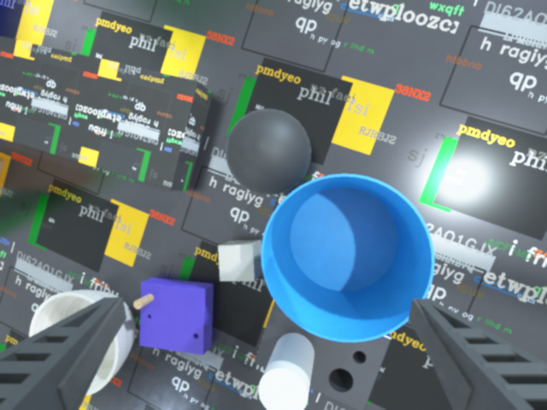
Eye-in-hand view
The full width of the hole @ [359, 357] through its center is 1.0 centimetres.
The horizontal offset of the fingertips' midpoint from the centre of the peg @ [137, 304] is 16.5 centimetres.
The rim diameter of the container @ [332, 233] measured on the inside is 9.7 centimetres.
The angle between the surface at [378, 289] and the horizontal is 87°.
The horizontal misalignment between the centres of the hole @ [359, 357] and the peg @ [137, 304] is 18.8 centimetres.
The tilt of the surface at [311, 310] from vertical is 2°.
